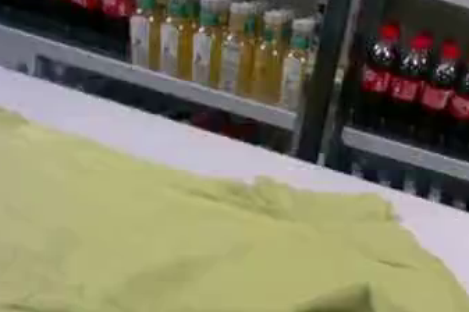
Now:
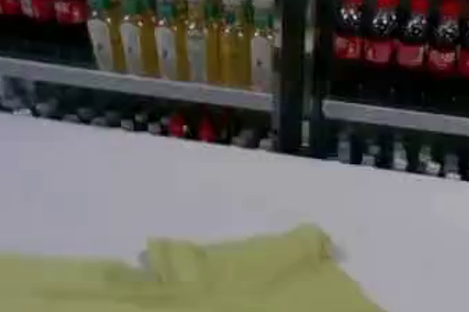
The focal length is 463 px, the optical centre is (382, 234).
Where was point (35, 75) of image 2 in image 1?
[69, 59]
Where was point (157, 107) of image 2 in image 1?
[183, 108]
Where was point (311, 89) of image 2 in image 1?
[334, 115]
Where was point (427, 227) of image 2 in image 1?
[439, 250]
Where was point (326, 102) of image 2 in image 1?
[346, 130]
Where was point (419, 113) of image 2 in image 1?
[435, 154]
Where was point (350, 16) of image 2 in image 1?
[382, 52]
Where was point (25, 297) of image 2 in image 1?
[27, 241]
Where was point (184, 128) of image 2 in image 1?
hidden
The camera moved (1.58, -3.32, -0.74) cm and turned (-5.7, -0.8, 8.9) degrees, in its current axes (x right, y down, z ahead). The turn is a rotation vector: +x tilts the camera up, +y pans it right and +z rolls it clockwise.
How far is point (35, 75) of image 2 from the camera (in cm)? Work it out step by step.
Same point in image 1: (69, 59)
Lens distortion: too large to triangulate
Depth ≈ 105.1 cm
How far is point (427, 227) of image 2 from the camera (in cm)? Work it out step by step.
Same point in image 1: (439, 250)
Lens distortion: small
Without the rotation = (439, 250) rotated by (5.7, 0.8, -8.9) degrees = (444, 194)
Parallax in y = 194 - 227 = -33 px
Pixels from centre = 194 - 234 = -40 px
Depth = (focal length × move down - pixels from centre × move ahead) / parallax = (463 × (-3.32) - (-40) × (-0.74)) / (-33) = (-1537.16 - 29.6) / (-33) = -1566.76 / (-33) = 47.5 cm
